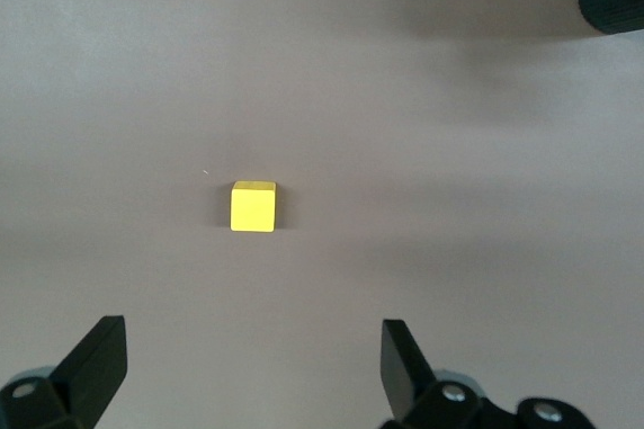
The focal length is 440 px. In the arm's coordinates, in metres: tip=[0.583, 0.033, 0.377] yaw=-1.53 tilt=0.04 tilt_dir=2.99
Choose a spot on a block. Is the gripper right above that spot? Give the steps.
Block: pixel (252, 197)
Spot straight below the gripper: (276, 173)
Offset right in the image ≈ -0.027 m
Offset up in the image ≈ -0.020 m
Image right, in the arm's axes = (cos(yaw), sin(yaw)) = (cos(-1.53), sin(-1.53)) = (0.041, -0.999)
Image up, in the arm's axes = (-sin(yaw), cos(yaw)) = (0.999, 0.041)
Move = offset right · image right + offset up · image up = -0.027 · (0.041, -0.999) + (-0.020) · (0.999, 0.041) = (-0.021, 0.026) m
Target = tip + move = (0.583, 0.033) + (-0.021, 0.026) = (0.562, 0.059) m
Distance to move = √((-0.021)² + 0.026²) = 0.033 m
Lined up (within 0.02 m)? 0.033 ≥ 0.02, so no
